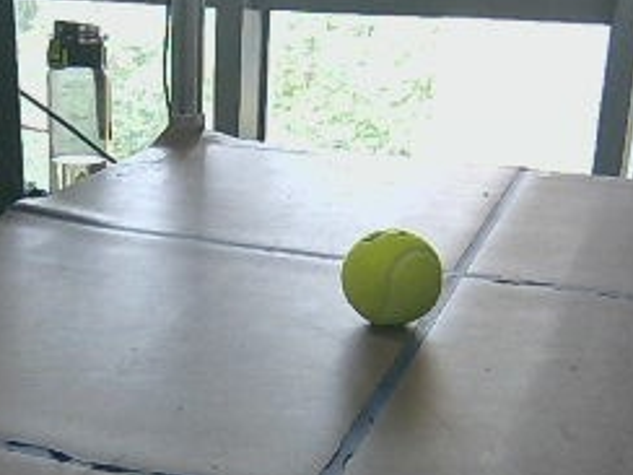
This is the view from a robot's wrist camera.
Does the ball near 390,271 measure wider than 10 cm across?
No

How far back from the lens is the ball near 390,271 (centimeters)?
Around 79.6 cm

